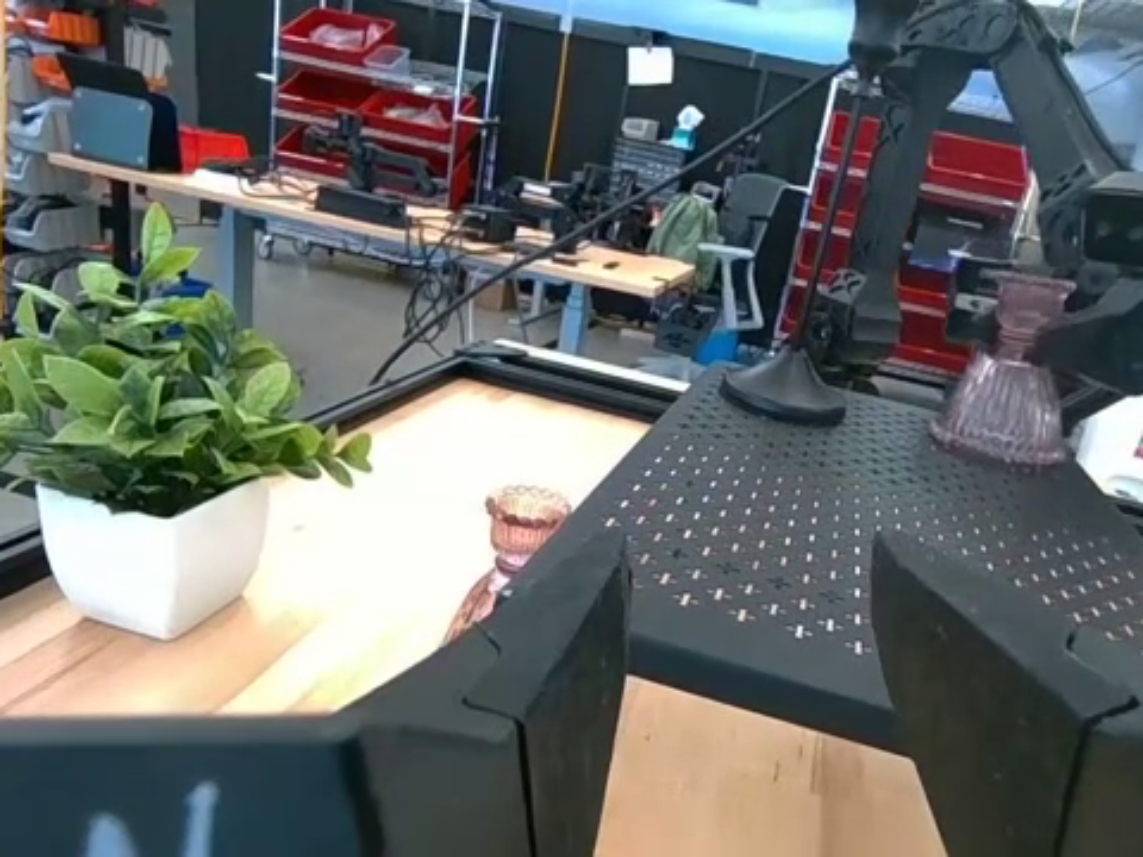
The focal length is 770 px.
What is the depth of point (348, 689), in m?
0.34
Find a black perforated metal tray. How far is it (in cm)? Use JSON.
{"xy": [751, 501], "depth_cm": 28.7}
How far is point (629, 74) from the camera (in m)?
4.58
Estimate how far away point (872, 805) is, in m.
0.34
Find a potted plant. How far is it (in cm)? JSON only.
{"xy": [132, 401], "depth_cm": 29.4}
